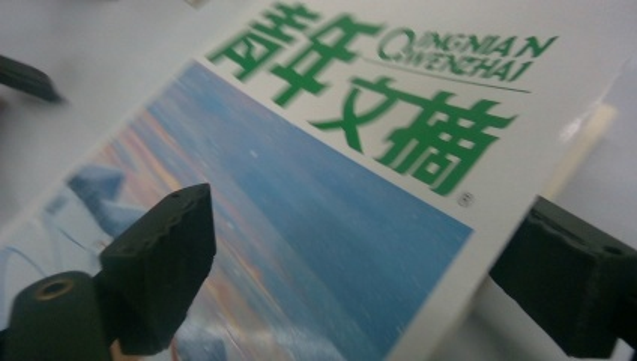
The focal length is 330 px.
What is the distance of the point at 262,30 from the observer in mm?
190

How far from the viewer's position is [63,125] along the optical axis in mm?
221

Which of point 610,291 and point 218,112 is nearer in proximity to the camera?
point 610,291

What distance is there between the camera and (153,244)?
0.066 metres

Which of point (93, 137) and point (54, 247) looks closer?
point (54, 247)

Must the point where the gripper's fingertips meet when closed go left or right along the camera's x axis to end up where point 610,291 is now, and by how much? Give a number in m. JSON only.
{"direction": "right", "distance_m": 0.042}

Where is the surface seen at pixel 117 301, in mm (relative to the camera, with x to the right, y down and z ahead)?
(-39, 24, 63)

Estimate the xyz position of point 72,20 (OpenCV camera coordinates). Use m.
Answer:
(-0.223, -0.145, 0.295)

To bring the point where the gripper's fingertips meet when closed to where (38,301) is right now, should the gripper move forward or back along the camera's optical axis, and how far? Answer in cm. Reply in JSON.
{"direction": "back", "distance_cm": 5.7}

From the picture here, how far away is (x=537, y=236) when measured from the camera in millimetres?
66

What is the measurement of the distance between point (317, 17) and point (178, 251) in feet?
0.513

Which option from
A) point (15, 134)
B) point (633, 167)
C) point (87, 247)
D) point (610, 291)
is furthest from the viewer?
point (15, 134)

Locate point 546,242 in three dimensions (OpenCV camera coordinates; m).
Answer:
(0.045, 0.013, 0.064)

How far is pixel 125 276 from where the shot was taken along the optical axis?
61 mm

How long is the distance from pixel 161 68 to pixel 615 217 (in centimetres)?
24.7

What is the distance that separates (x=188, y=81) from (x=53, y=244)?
0.356 ft

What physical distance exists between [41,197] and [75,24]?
18.3cm

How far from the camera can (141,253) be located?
0.062 metres

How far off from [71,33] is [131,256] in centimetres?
31.8

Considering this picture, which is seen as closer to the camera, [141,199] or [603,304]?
[603,304]

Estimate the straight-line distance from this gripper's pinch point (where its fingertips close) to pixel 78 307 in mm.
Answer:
77

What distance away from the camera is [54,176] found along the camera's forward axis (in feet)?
0.652

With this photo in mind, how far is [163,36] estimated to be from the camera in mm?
237

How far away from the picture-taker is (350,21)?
17.3 centimetres

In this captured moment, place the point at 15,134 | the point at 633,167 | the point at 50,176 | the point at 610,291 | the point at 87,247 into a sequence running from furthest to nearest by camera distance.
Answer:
1. the point at 15,134
2. the point at 50,176
3. the point at 87,247
4. the point at 633,167
5. the point at 610,291

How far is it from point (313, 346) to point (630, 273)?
0.271ft

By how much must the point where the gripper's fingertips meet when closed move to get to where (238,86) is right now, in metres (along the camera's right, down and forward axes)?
(-0.051, -0.055, 0.059)
